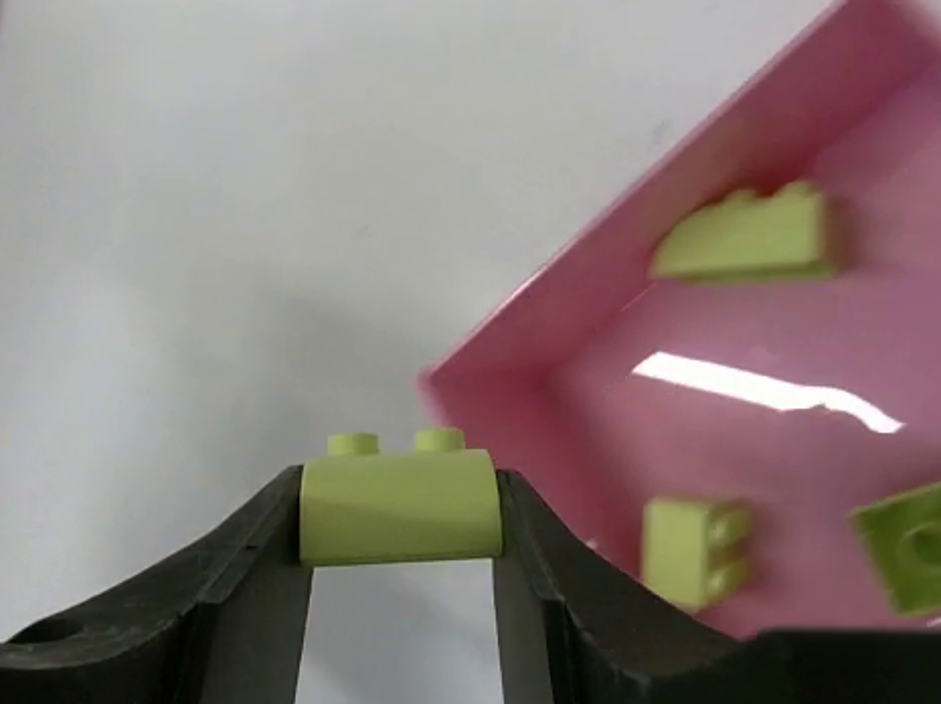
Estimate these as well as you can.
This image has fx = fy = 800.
### To get to the pink tray @ (891, 377) in this view, which way must the bright green lego @ (423, 504) slide, left or right?
right

### Depth from the camera, the pink tray @ (891, 377) as reference: is the bright green lego @ (423, 504) farther or closer?
closer

### Taking the pink tray @ (891, 377) as the starting point, is the bright green lego @ (423, 504) up or down in the frame?
down

### Is the bright green lego @ (423, 504) narrow enough to fit between fingers with a 1.7 inches opening? Reply YES or NO.
YES

